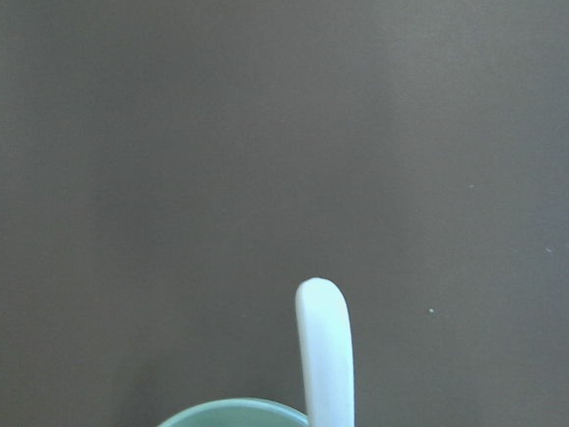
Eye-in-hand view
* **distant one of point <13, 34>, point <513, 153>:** point <13, 34>
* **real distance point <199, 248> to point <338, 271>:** 9.0 cm
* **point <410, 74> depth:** 28.8 cm
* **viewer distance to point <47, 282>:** 30.4 cm
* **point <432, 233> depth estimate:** 27.4 cm
